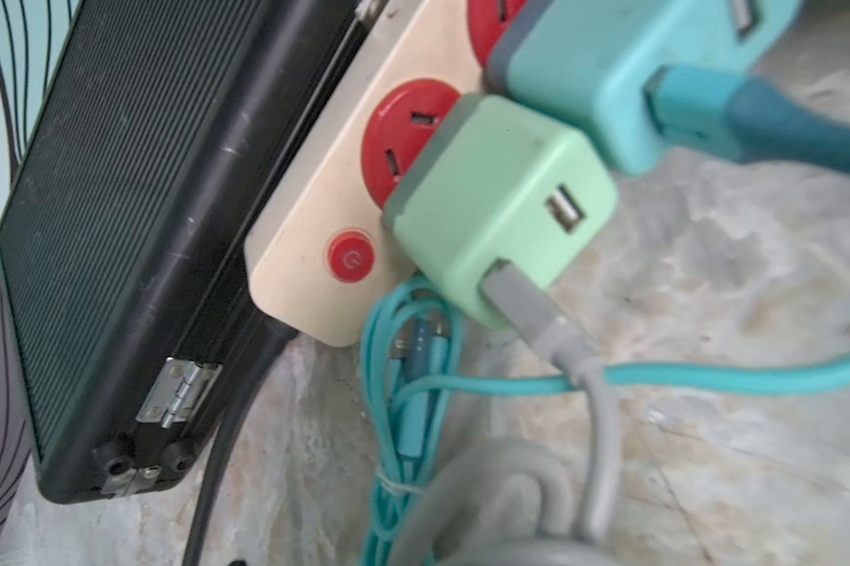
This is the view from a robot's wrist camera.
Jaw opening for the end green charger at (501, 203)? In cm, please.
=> I'd estimate 4.4 cm.
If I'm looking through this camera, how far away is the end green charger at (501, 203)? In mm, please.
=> Roughly 86 mm.
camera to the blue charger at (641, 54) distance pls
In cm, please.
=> I'd say 7.6 cm.
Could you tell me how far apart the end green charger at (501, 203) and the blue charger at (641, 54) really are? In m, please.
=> Roughly 0.034 m.
